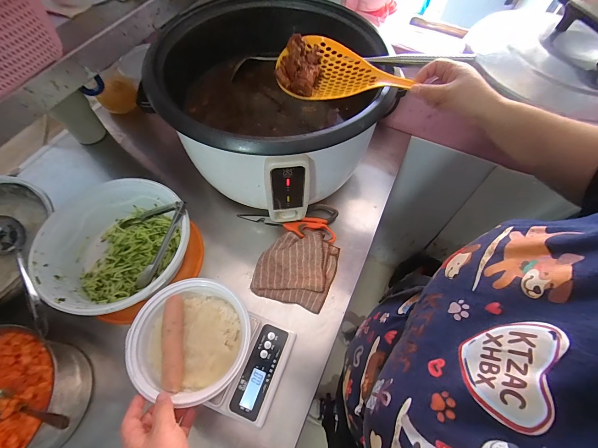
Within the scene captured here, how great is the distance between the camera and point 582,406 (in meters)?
0.14

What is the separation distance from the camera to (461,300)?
8.89 inches

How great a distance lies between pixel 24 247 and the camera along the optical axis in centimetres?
50.5

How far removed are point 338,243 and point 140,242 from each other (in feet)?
1.29

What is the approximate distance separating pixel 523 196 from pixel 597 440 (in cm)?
79.1

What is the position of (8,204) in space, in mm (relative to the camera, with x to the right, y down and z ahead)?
(-568, -39, 543)

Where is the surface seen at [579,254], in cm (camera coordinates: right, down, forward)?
(19.4, 2.1, 19.2)

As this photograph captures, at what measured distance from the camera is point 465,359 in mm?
194

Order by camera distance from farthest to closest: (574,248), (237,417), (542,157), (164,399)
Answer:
(237,417) → (542,157) → (164,399) → (574,248)

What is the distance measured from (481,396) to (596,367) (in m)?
0.06

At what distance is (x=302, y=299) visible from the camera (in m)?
0.52

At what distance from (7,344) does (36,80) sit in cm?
38.0

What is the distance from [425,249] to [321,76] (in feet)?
3.02

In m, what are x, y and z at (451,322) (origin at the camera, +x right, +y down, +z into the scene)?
(0.120, 0.078, 0.220)

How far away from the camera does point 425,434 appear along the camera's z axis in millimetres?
178

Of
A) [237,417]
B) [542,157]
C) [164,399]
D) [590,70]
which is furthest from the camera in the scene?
[590,70]

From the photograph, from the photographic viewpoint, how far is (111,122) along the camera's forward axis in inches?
30.43

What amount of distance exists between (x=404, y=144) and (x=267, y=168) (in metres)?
0.50

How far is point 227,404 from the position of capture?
0.42m

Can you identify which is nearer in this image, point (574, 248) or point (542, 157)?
point (574, 248)

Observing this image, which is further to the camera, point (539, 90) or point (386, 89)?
point (539, 90)

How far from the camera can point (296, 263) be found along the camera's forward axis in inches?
21.25

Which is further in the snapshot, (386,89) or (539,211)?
(539,211)
